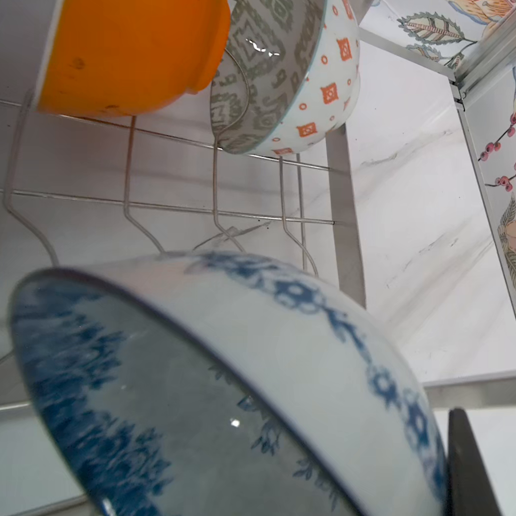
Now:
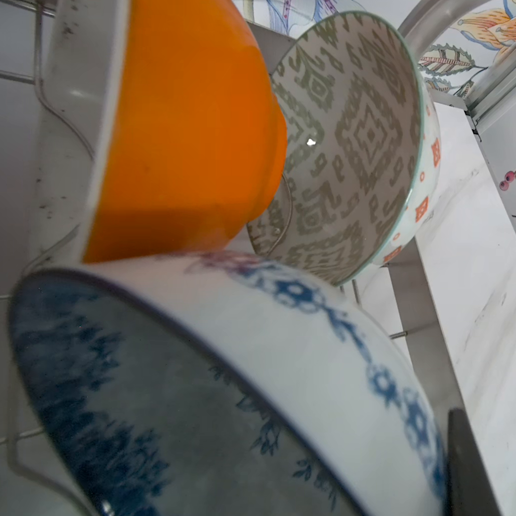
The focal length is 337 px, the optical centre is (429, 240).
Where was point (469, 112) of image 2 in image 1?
[457, 83]
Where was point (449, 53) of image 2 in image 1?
[438, 23]
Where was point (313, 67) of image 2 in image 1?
out of view
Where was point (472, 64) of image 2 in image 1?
[461, 36]
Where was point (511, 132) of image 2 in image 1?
[495, 105]
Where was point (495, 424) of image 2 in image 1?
[421, 337]
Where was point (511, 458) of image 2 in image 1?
[432, 367]
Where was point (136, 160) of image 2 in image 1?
out of view
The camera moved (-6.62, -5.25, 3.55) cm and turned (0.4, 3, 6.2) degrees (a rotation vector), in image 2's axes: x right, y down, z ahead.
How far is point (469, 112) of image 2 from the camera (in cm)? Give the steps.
Same point in image 1: (457, 83)
Lens distortion: small, but non-square pixels can throw off triangulation
Estimated depth ≈ 49.9 cm
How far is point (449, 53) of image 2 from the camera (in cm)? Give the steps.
Same point in image 1: (438, 23)
Lens distortion: small, but non-square pixels can throw off triangulation
Estimated depth ≈ 42.3 cm
